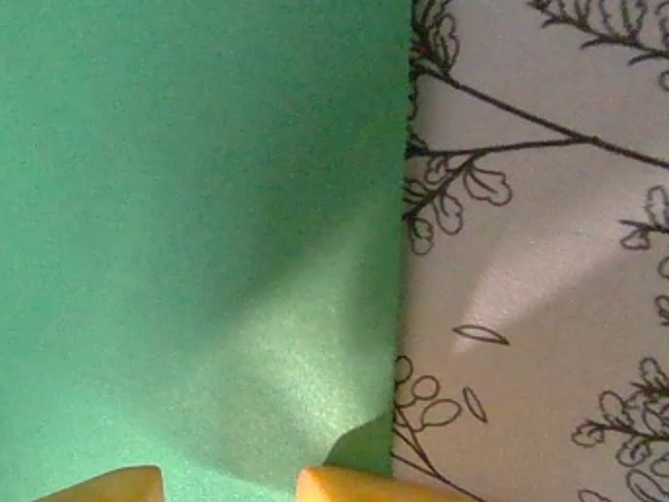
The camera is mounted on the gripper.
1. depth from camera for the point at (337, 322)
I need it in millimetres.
Estimated at 80mm.
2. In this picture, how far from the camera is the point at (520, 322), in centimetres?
Close to 7cm.
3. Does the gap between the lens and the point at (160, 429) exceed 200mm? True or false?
False.
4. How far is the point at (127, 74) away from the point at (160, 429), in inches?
Looks like 2in.
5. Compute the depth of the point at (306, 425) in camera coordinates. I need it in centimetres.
The camera is 9cm from the point at (306, 425).
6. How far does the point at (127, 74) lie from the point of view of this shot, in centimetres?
8cm, roughly.
